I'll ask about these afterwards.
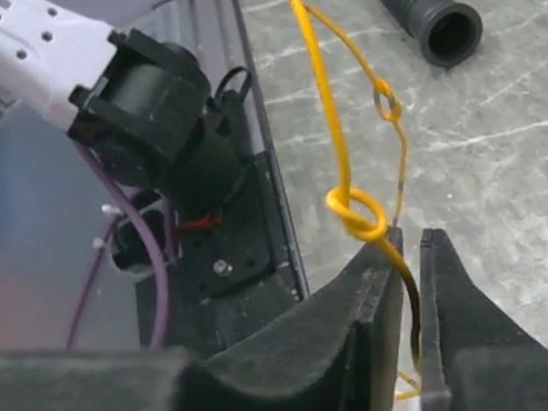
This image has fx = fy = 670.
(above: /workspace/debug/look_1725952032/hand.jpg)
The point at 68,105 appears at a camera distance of 44.7 cm.
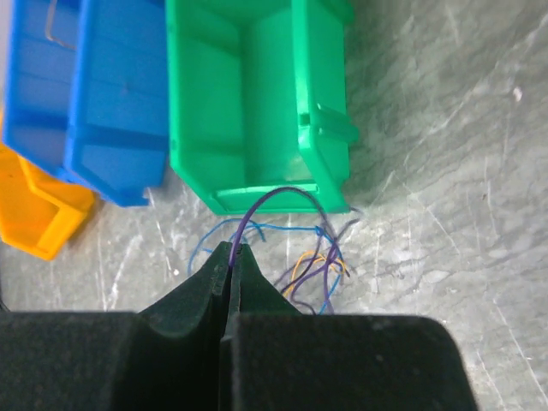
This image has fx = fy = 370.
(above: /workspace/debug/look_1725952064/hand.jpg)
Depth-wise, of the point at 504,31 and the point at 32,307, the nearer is the point at 504,31.
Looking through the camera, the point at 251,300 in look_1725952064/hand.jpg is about 8.6 cm away.
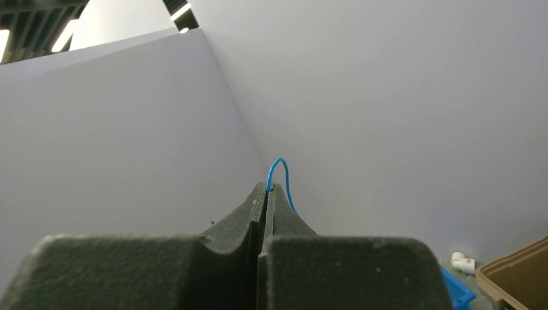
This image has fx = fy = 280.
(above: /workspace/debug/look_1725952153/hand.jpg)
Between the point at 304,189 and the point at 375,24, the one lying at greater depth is the point at 304,189.
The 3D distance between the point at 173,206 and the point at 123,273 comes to 89.1 cm.
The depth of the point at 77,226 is 68.3 cm.
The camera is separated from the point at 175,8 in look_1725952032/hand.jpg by 75.4 cm.
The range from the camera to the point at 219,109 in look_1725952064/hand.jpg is 31.0 cm.
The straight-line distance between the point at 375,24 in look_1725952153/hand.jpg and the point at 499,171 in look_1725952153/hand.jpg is 42.9 cm.
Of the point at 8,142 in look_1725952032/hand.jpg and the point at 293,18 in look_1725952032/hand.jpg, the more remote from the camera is the point at 8,142 in look_1725952032/hand.jpg.
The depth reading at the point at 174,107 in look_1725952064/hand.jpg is 27.3 cm.
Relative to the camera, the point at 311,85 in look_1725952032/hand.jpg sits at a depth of 58.9 cm.
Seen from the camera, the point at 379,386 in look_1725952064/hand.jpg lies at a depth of 3.0 cm.
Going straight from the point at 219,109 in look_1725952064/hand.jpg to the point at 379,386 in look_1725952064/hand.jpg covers 30.1 cm.
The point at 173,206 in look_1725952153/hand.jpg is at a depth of 85.5 cm.
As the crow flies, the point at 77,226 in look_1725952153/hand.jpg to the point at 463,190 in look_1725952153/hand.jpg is 95.3 cm.
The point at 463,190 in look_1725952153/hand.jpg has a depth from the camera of 68.3 cm.
